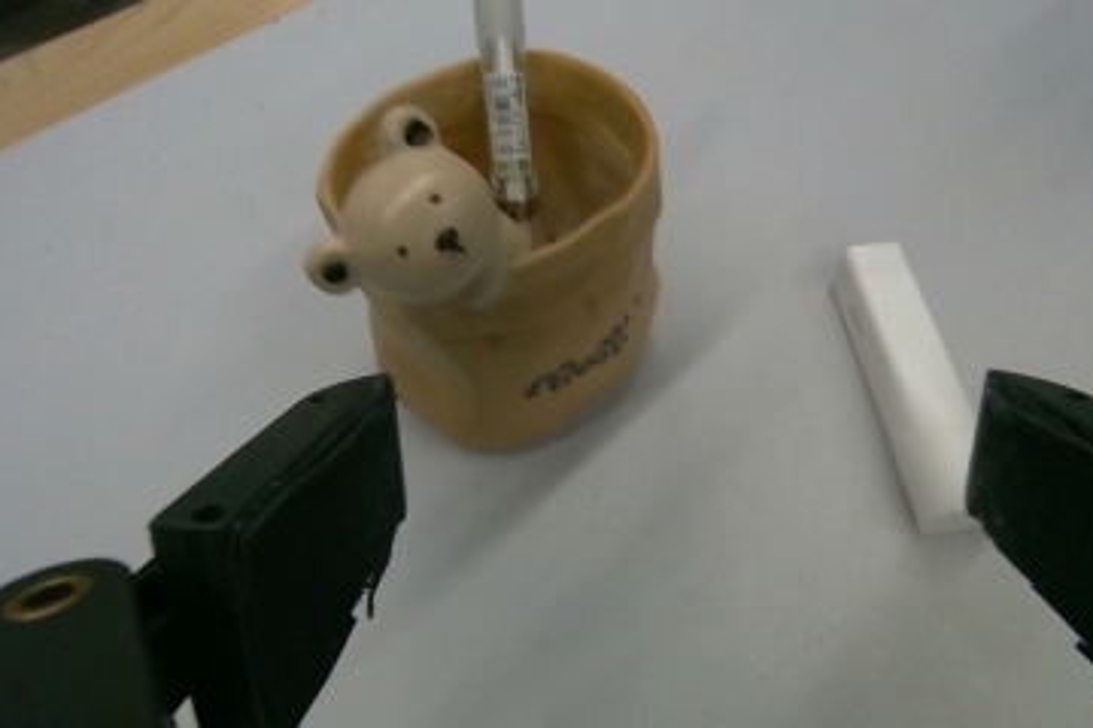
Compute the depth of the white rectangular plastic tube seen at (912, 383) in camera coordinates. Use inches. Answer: 7.3
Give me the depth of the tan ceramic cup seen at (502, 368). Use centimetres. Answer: 15.7
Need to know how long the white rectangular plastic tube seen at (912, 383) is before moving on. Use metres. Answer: 0.089
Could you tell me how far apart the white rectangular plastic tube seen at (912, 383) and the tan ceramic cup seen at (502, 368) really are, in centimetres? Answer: 11.3
